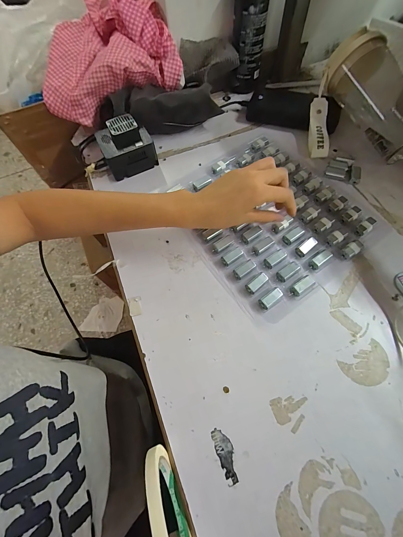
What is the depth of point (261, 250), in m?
0.346
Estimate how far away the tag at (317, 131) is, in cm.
40.5
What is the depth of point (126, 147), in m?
0.367
